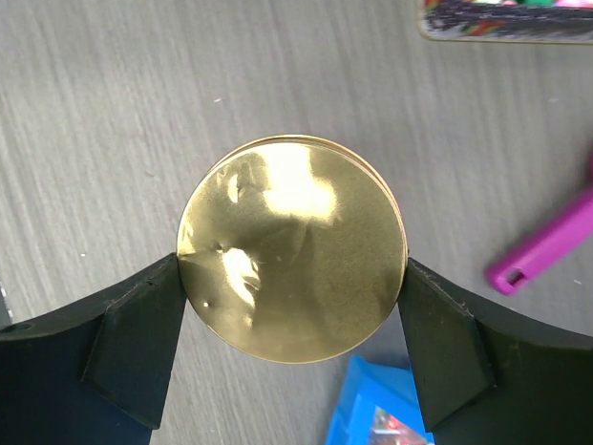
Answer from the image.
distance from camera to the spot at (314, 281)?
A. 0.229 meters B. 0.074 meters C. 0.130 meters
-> C
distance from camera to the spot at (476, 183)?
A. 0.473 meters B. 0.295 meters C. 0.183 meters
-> B
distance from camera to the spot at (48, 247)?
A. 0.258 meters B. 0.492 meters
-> A
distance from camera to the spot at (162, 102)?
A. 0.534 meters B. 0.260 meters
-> B
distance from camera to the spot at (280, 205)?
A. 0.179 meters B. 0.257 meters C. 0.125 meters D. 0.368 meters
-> C
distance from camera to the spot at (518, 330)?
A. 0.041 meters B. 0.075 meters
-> B
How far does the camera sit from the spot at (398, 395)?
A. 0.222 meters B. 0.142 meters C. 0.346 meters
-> A
